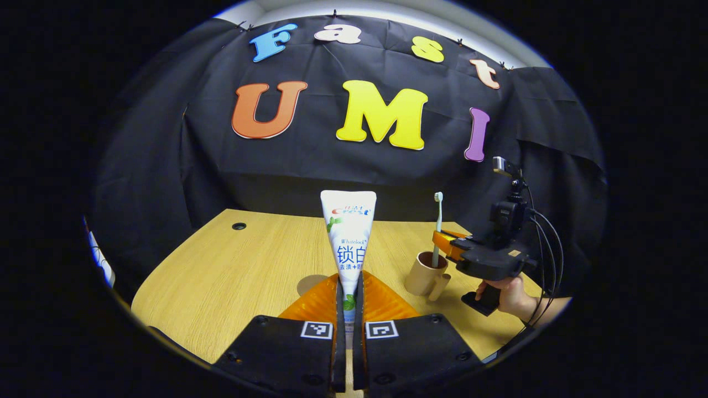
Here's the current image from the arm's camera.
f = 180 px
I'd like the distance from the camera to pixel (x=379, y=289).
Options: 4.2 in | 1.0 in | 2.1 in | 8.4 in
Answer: 4.2 in
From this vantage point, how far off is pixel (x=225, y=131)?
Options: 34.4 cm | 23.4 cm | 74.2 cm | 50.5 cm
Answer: 50.5 cm
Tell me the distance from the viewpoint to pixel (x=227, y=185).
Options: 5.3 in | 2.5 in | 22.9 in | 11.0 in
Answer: 22.9 in
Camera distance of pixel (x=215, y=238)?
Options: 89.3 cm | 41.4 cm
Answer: 41.4 cm
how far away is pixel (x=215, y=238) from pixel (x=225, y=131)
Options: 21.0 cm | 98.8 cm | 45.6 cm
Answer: 45.6 cm
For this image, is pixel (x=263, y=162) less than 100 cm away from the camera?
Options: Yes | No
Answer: Yes
